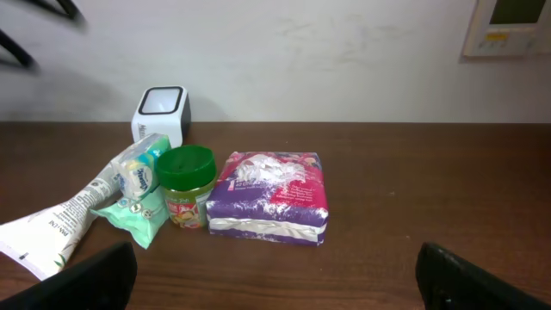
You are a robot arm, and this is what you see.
To guard the green lid against a sideways collision with the tube, on which side of the green lid should a bumper go, right or left?
left

If the tube is pushed straight away from the green lid, which way does the tube slide in the image, right or left?
left

Starting a slow upward pan at the bottom of the picture, which would a viewer see before the other: the tube or the green lid?
the tube

